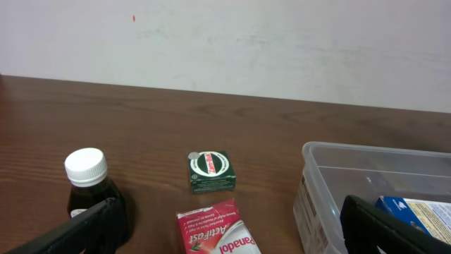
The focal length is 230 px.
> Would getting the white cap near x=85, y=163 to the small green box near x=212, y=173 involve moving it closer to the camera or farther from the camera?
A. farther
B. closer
A. farther
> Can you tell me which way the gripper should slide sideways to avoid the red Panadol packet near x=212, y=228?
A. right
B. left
A. right
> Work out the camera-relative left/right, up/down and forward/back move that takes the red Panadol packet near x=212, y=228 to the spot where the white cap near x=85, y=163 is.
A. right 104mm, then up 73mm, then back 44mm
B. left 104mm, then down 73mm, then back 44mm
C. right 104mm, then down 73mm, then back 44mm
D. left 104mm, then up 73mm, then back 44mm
D. left 104mm, then up 73mm, then back 44mm
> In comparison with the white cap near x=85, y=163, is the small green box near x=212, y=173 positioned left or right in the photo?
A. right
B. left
A. right
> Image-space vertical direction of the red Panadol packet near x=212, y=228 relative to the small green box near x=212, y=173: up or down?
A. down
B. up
A. down
